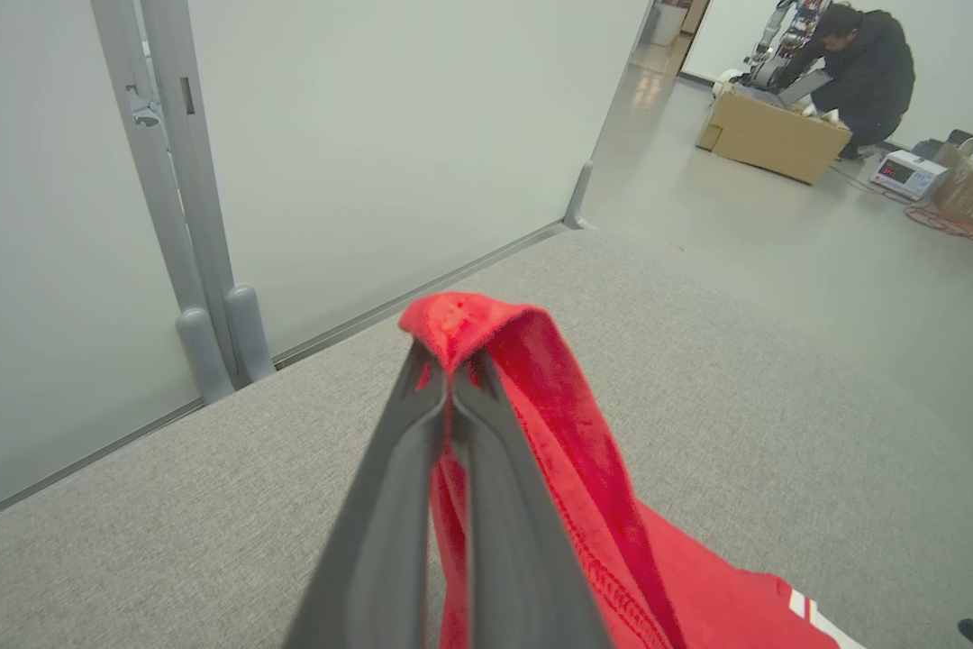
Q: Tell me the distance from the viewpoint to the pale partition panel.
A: 2 feet
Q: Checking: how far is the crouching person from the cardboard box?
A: 3 feet
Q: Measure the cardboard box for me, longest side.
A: 2 feet
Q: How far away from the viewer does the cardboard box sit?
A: 7 feet
